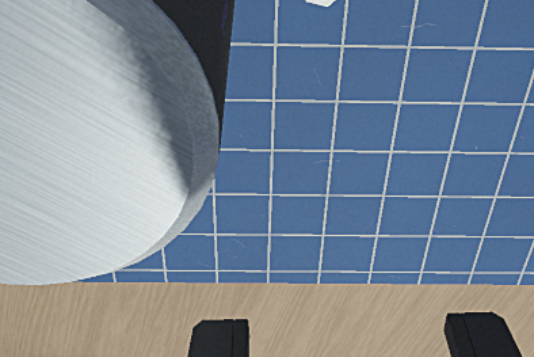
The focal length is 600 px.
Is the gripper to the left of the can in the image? Nope
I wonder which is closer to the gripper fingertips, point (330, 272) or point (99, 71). Point (99, 71) — that one's closer.
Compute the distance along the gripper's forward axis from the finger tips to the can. The can: 16 millimeters.
